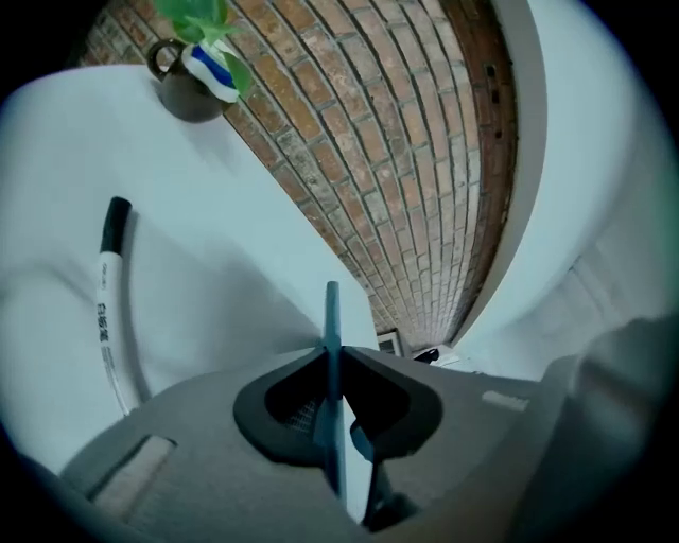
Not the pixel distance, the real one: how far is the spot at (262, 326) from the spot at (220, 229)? 0.108 metres
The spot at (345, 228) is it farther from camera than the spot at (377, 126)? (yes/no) Yes
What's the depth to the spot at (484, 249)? 0.640 metres
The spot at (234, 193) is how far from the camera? 0.175 metres
